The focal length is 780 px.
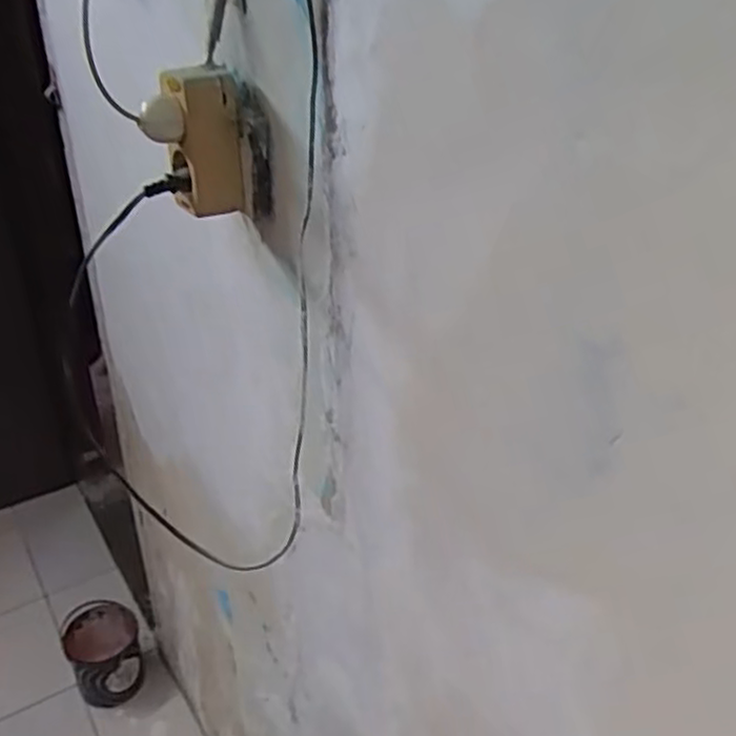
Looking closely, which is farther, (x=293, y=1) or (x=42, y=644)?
(x=42, y=644)

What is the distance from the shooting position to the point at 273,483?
835mm

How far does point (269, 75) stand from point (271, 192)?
0.287 feet

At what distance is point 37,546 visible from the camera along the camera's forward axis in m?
2.070

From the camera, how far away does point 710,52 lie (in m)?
0.277

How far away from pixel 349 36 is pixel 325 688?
69.5 cm

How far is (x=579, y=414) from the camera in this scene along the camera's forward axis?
40.5 centimetres

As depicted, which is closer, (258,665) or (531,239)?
(531,239)

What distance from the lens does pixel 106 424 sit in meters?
2.141

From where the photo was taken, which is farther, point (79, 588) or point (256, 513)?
point (79, 588)

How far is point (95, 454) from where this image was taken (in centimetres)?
217.0

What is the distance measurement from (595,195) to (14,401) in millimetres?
2006

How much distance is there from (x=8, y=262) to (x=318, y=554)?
1.394m

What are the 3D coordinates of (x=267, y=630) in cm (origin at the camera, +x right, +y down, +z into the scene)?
(-13.0, 34.0, 100.7)

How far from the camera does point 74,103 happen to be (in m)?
1.077

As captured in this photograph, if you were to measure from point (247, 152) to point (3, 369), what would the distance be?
65.23 inches

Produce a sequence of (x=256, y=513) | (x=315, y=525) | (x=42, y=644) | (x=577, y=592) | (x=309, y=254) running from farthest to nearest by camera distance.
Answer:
(x=42, y=644)
(x=256, y=513)
(x=315, y=525)
(x=309, y=254)
(x=577, y=592)

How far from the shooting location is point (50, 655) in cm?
178.8

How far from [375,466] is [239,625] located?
0.606 meters

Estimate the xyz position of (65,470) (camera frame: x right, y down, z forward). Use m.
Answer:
(-0.849, 0.288, 2.178)

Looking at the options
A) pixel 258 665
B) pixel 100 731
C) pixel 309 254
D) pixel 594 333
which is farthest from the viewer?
pixel 100 731

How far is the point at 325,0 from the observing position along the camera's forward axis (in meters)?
0.469

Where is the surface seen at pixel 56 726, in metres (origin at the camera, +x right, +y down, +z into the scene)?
(-0.670, 0.769, 1.667)
